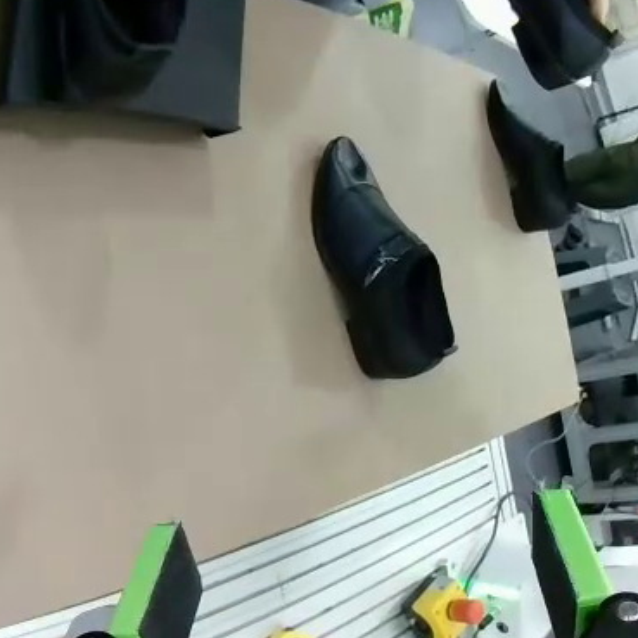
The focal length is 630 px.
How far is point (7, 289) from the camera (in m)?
0.422
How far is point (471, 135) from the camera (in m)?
0.932
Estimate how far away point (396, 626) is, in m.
0.839
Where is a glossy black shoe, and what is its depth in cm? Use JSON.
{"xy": [382, 272], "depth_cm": 61.8}
